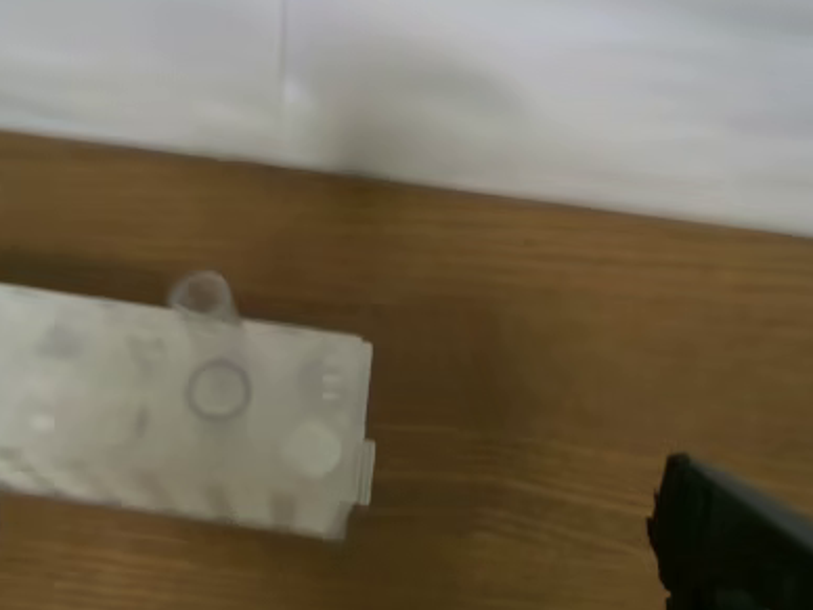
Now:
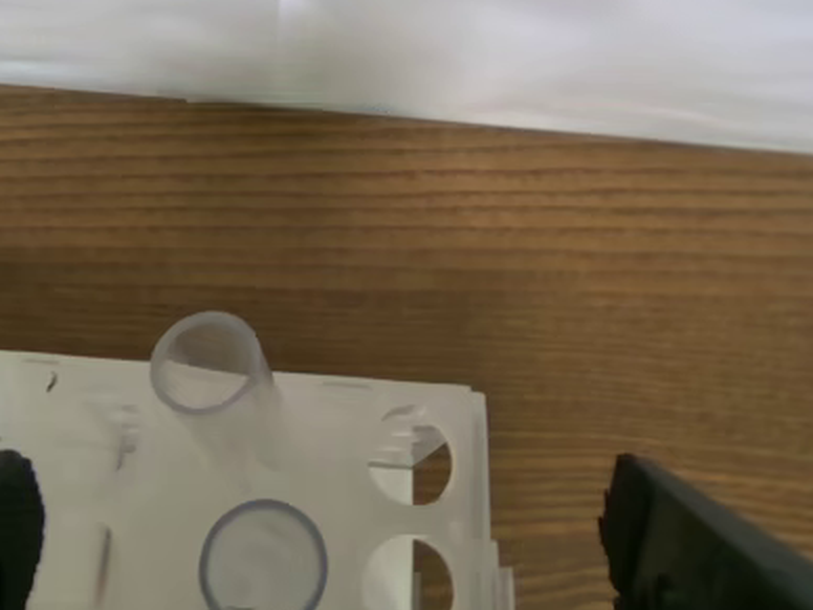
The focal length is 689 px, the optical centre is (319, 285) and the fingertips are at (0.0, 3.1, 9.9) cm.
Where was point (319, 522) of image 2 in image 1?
[251, 382]
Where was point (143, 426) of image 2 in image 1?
[165, 349]
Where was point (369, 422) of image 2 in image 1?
[299, 356]
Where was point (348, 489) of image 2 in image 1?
[283, 394]
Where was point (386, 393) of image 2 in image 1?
[311, 339]
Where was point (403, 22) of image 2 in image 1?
[371, 113]
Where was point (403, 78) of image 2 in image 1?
[374, 151]
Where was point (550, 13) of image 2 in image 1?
[476, 113]
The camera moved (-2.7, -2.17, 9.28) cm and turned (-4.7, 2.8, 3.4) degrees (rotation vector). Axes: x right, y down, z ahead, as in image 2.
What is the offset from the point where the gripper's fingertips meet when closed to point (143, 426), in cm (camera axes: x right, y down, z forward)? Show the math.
Same point in image 1: (165, 349)
Lens distortion: small
Corrected for the turn = (165, 349) rotated by (4.7, -2.8, -3.4) degrees = (133, 303)
Parallax in y = 303 − 426 = -123 px
Pixels from centre = 303 − 285 = 18 px
Depth = (focal length × move down − pixels from centre × move ahead) ÷ parallax = (689 × (-2.17) − 18 × 9.28) ÷ (-123) = (-1495.13 − 167.04) ÷ (-123) = -1662.17 ÷ (-123) = 13.5 cm
Right of the camera = (x − centre x) × depth ÷ focal length = (143 − 319) × 13.5 ÷ 689 = -3.4 cm
Down from the camera = (y − centre y) × depth ÷ focal length = (426 − 285) × 13.5 ÷ 689 = 2.8 cm
Offset = (right, down, depth) − fingertips = (-3.4, 2.8, 13.5) − (0.0, 3.1, 9.9) = (-3.4, -0.3, 3.6) cm
If I closed now, would that point be between the fingertips? no
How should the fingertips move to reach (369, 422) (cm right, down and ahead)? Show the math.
Same point in image 1: (299, 356)
Lens distortion: small
Corrected for the turn = (299, 356) rotated by (4.7, -2.8, -3.4) degrees = (268, 301)
Parallax in y = 301 − 422 = -121 px
Pixels from centre = 301 − 285 = 16 px
Depth = (focal length × move down − pixels from centre × move ahead) ÷ parallax = (689 × (-2.17) − 16 × 9.28) ÷ (-121) = (-1495.13 − 148.48) ÷ (-121) = -1643.61 ÷ (-121) = 13.6 cm
Right of the camera = (x − centre x) × depth ÷ focal length = (369 − 319) × 13.6 ÷ 689 = 1.0 cm
Down from the camera = (y − centre y) × depth ÷ focal length = (422 − 285) × 13.6 ÷ 689 = 2.7 cm
Offset = (right, down, depth) − fingertips = (1.0, 2.7, 13.6) − (0.0, 3.1, 9.9) = (1.0, -0.4, 3.7) cm
If I closed now, would that point be between the fingertips? no
